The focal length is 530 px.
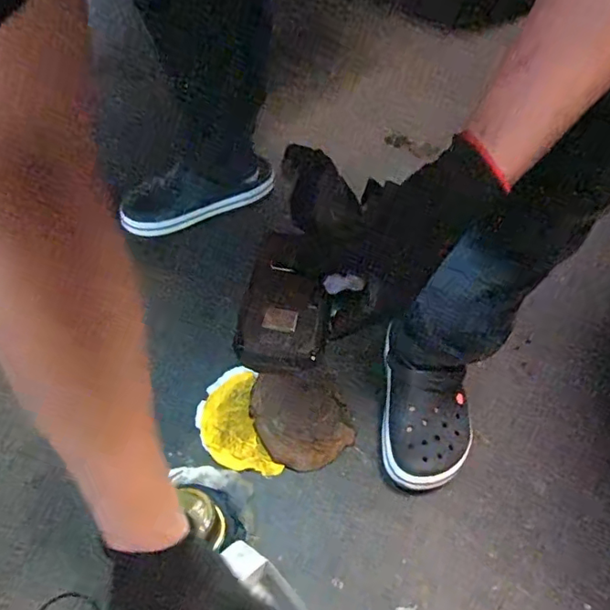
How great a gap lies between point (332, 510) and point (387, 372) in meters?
0.212

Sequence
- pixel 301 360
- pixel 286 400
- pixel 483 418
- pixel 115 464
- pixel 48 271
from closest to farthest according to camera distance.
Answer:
1. pixel 48 271
2. pixel 115 464
3. pixel 301 360
4. pixel 286 400
5. pixel 483 418

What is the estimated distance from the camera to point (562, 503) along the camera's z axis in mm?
721

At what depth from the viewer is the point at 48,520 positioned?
0.674 meters

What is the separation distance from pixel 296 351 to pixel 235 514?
1.268 ft

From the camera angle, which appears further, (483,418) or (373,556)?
(483,418)

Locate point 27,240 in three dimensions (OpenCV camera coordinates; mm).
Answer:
(-141, -31, 278)

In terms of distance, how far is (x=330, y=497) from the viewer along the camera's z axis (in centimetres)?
70.6

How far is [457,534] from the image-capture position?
2.255 feet

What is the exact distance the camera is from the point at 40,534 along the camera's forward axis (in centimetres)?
66.0

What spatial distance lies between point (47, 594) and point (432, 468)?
1.705 feet

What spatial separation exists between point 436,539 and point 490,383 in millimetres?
305

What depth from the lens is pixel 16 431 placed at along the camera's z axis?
0.729 meters

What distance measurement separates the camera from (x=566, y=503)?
721 mm

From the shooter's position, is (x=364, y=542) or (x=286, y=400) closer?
(x=364, y=542)

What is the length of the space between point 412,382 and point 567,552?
0.313 metres

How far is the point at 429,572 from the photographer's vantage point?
0.648 meters

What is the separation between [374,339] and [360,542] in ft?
0.935

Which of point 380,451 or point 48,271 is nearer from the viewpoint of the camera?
point 48,271

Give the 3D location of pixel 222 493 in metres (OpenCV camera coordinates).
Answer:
(-0.112, 0.255, 0.685)

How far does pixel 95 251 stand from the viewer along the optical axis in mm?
308

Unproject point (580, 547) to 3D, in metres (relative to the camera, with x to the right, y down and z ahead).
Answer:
(0.377, 0.332, 0.688)

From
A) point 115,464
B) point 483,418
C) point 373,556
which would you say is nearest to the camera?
point 115,464
